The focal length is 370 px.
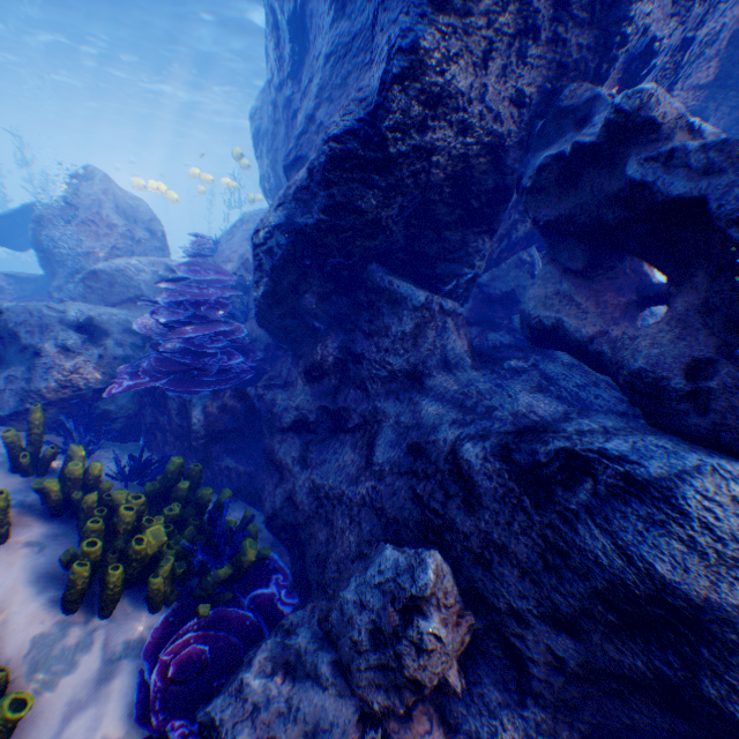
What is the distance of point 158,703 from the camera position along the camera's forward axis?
2416 millimetres

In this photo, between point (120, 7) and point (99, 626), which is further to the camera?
point (120, 7)

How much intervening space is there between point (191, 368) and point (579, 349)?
4.54 meters

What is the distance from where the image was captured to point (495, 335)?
4.96 m

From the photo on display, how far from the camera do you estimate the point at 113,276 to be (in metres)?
7.32

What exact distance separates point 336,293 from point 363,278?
406 mm

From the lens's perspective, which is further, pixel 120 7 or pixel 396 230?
pixel 120 7

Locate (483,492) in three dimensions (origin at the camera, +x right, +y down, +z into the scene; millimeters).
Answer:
(860, 930, 2795)

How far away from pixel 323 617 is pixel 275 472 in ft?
7.47

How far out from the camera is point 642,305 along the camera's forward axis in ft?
12.2

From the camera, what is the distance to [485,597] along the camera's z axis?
2668mm

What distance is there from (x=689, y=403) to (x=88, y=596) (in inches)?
184

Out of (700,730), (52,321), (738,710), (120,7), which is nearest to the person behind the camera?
(738,710)

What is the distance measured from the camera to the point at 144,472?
4.45m

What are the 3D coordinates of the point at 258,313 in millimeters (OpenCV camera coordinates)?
(-1383, -695, 4586)

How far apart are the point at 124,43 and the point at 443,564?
28.6m

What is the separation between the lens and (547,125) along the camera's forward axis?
3.42 meters

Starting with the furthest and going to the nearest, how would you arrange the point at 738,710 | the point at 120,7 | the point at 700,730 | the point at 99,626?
the point at 120,7
the point at 99,626
the point at 700,730
the point at 738,710

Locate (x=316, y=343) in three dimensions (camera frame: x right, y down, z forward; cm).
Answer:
(-65, -32, 455)

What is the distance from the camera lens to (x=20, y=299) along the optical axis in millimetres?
8531

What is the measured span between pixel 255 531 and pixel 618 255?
14.8 feet

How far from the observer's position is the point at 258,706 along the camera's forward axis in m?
2.31

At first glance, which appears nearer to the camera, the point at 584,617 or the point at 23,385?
the point at 584,617
